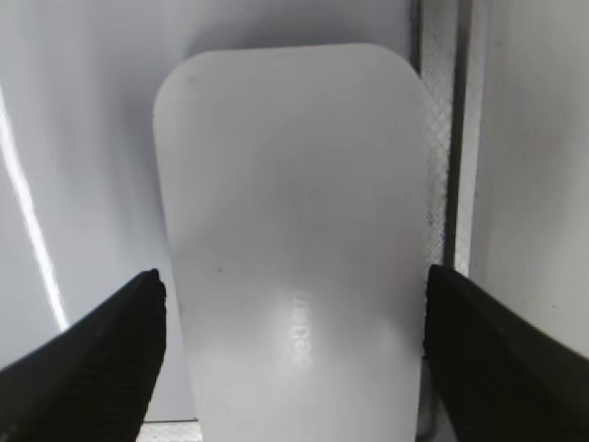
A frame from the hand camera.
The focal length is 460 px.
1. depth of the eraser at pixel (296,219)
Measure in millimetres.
about 112 millimetres
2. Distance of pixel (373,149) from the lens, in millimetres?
about 108 millimetres
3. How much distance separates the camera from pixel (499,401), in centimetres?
about 8.2 centimetres
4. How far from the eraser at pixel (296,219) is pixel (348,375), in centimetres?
about 4.7 centimetres
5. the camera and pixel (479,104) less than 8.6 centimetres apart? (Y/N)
N
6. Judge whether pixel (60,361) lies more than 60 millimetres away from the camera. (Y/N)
Y
